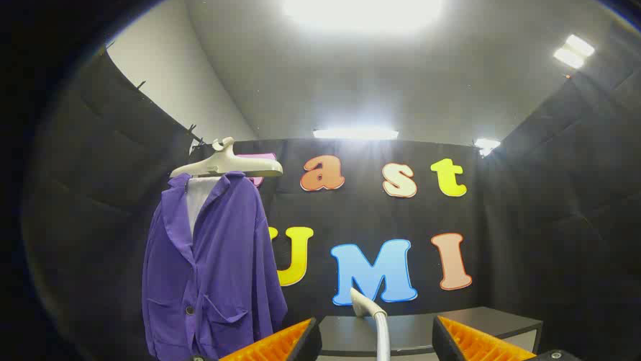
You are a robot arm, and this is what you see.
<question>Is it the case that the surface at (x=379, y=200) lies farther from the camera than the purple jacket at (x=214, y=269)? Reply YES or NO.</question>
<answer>YES.</answer>
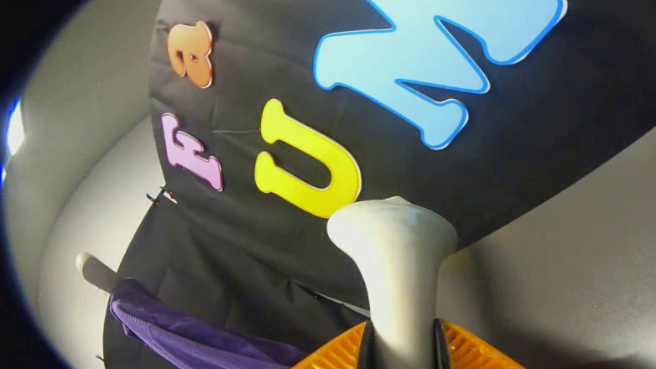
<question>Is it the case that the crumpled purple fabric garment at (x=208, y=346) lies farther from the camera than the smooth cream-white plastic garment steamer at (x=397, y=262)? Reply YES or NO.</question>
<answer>YES.</answer>
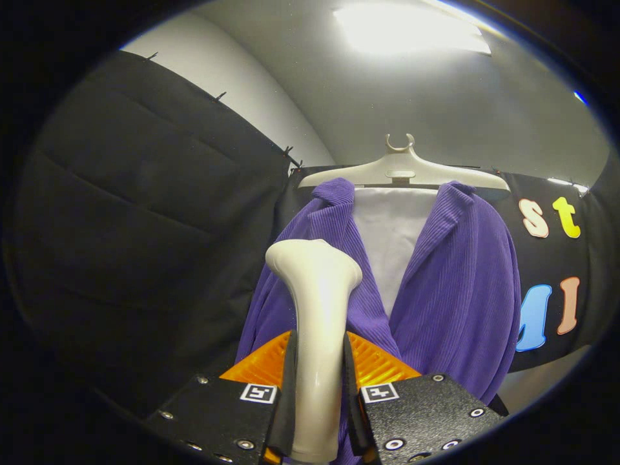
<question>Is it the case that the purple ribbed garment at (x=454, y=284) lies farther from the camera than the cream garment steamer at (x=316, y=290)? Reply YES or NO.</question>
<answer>YES.</answer>
